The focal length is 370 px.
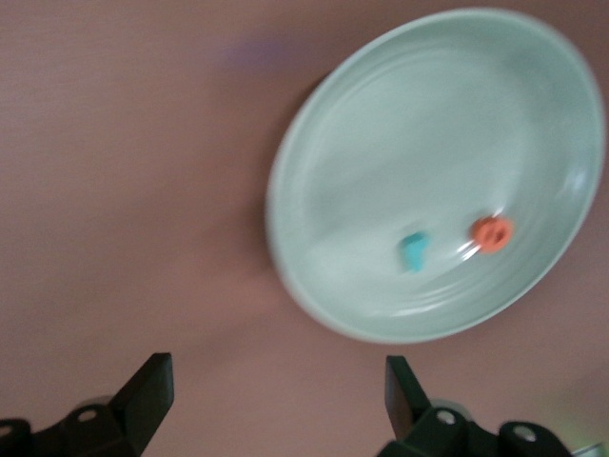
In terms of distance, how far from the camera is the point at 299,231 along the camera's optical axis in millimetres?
219

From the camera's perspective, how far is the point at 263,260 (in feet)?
0.772

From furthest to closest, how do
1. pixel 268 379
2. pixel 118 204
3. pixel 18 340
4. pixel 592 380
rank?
1. pixel 592 380
2. pixel 268 379
3. pixel 18 340
4. pixel 118 204

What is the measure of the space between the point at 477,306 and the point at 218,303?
179 millimetres

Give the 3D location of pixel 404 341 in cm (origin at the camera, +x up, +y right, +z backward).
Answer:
(-7.6, 6.7, -25.2)

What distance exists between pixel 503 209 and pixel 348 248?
10.6 centimetres

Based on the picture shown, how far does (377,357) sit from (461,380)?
8.9 centimetres

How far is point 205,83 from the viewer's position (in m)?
0.185

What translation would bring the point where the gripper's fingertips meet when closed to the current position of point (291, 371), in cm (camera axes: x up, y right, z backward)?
(-4.9, -0.1, -11.7)

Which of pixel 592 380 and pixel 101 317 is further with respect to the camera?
pixel 592 380

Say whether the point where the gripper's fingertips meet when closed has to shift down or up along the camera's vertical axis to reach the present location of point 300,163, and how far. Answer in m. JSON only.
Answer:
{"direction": "up", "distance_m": 0.096}

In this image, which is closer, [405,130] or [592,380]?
[405,130]

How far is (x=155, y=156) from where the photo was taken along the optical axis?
0.197m

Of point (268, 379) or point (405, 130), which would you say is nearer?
point (405, 130)

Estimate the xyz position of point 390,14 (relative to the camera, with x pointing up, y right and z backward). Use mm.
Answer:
(109, 43, -185)

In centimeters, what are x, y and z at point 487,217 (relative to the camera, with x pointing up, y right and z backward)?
(0.8, 12.0, -24.3)

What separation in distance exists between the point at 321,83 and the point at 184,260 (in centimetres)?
13.1

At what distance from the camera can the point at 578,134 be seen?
0.694 ft

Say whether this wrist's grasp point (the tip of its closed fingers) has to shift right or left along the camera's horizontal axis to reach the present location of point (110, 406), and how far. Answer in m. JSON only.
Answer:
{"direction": "left", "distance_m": 0.050}

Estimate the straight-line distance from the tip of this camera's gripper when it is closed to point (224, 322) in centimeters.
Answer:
9.9

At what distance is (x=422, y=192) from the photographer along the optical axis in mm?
228

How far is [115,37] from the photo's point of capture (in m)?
0.171

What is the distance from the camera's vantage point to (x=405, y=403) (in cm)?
11.7

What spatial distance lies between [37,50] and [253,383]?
24.4cm

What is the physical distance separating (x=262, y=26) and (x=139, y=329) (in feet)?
0.653

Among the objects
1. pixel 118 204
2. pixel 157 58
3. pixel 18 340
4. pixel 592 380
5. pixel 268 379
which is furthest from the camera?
pixel 592 380

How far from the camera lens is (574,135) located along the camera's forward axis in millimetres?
213
